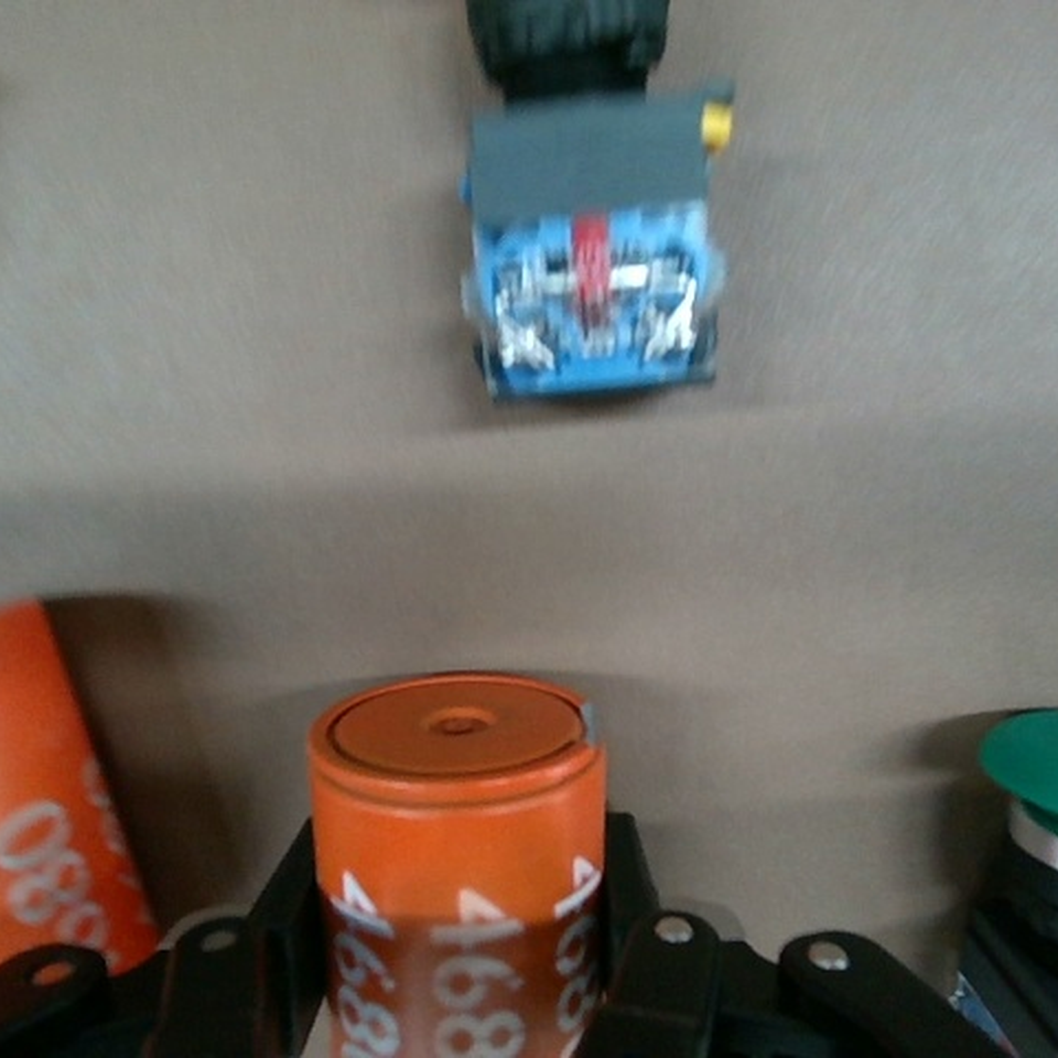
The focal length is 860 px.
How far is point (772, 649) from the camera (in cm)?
15.3
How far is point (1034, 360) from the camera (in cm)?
14.4
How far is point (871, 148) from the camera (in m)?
0.139
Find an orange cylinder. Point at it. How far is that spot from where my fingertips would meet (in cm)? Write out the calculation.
Where the fingertips would meet: pixel (471, 861), depth ≈ 16.4 cm
Orange cylinder: pixel (455, 862), depth ≈ 11.4 cm
Ahead = object depth - fingertip depth = 11.4 - 16.4 = -5.0 cm
Right of the fingertips ≈ 0.1 cm
Down from the fingertips ≈ -1.9 cm
Total distance = sqrt(ahead^2 + right^2 + down^2) = sqrt((-5.0)^2 + 0.1^2 + (-1.9)^2) = 5.3 cm
